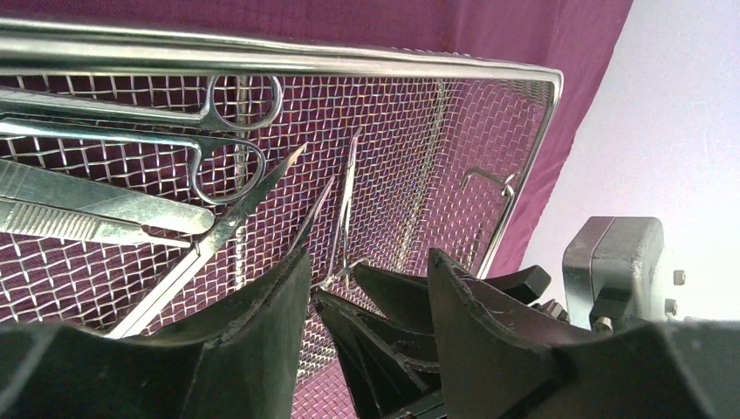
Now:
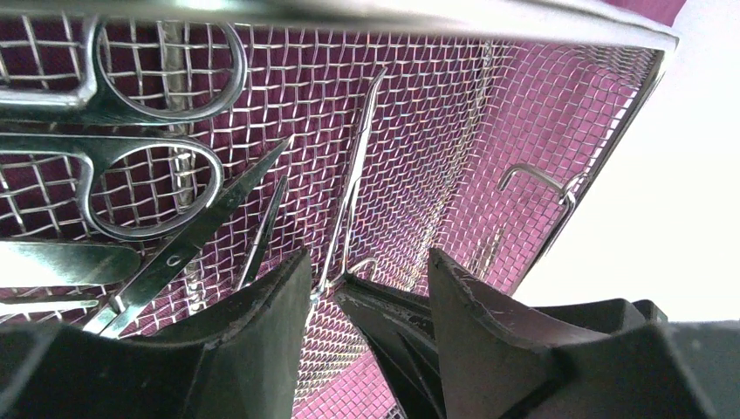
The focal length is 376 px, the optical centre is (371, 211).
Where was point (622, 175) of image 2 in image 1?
[587, 190]
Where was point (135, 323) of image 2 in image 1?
[204, 269]
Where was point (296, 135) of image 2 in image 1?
[308, 143]
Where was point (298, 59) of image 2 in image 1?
[309, 94]
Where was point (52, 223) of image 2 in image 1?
[174, 190]
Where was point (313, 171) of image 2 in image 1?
[319, 169]
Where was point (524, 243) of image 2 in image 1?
[483, 232]
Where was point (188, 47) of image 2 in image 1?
[250, 88]
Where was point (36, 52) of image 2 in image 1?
[183, 93]
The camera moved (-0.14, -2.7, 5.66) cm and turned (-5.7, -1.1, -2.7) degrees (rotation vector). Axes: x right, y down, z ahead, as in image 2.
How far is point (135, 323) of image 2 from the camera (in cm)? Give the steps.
Match in image 1: (204, 269)
Lens distortion: small
Without the rotation = (204, 269) rotated by (5.7, 1.1, 2.7) degrees = (212, 223)
Disparity in y = 223 − 323 = -100 px
Pixels from centre = 223 − 211 = 12 px
Depth = (focal length × move down − pixels from centre × move ahead) ÷ disparity = (376 × (-2.7) − 12 × 5.66) ÷ (-100) = (-1015.2 − 67.92) ÷ (-100) = -1083.12 ÷ (-100) = 10.8 cm
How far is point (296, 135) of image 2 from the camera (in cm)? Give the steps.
Match in image 1: (308, 143)
Lens distortion: small
Without the rotation = (308, 143) rotated by (5.7, 1.1, 2.7) degrees = (318, 101)
Disparity in y = 101 − 135 = -34 px
Pixels from centre = 101 − 211 = -110 px
Depth = (focal length × move down − pixels from centre × move ahead) ÷ disparity = (376 × (-2.7) − (-110) × 5.66) ÷ (-34) = (-1015.2 − (-622.6)) ÷ (-34) = -392.6 ÷ (-34) = 11.5 cm
